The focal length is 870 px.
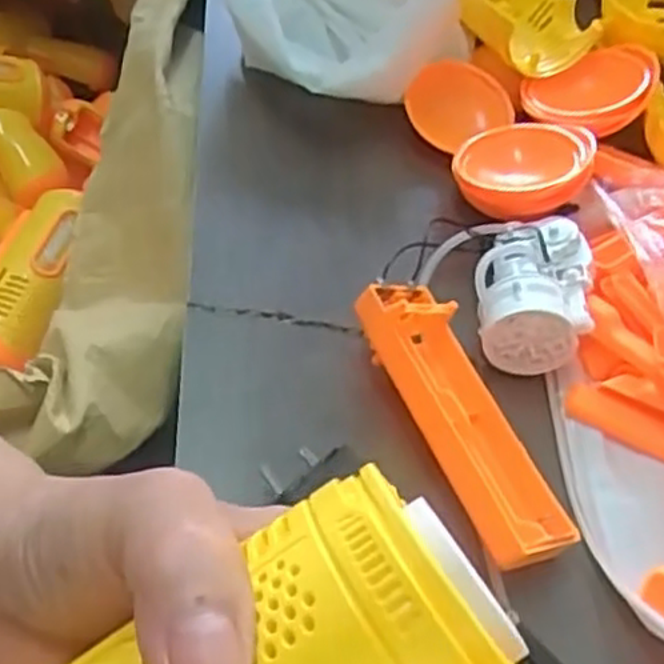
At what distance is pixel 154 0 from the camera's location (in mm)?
536

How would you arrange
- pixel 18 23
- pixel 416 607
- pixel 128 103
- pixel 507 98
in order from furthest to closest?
1. pixel 18 23
2. pixel 128 103
3. pixel 507 98
4. pixel 416 607

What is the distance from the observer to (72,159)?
64.6 cm

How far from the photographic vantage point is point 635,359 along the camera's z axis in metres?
0.339

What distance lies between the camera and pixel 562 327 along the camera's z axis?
332mm

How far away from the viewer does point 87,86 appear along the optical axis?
0.692 metres

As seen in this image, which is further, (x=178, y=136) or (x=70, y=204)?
(x=70, y=204)

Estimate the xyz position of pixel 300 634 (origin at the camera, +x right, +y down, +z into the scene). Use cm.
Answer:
(-0.6, 5.3, 15.6)

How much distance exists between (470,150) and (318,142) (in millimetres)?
73

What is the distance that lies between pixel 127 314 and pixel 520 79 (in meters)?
0.232

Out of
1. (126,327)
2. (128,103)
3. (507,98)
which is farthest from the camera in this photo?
(128,103)

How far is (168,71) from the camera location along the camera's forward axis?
472 millimetres

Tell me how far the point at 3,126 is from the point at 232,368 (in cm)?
33.5

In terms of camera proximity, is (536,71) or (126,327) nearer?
(126,327)

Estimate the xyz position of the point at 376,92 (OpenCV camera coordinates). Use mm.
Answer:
(22, -117, 419)

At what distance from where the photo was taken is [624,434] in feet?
1.121

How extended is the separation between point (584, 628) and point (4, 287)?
36.4 cm

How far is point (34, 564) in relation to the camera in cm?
18.9

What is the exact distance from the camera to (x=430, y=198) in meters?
0.408

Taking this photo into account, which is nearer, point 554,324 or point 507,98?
point 554,324

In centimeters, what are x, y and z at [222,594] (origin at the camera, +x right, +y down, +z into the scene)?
(-1.9, 4.6, 15.3)

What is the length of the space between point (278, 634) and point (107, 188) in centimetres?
35.9
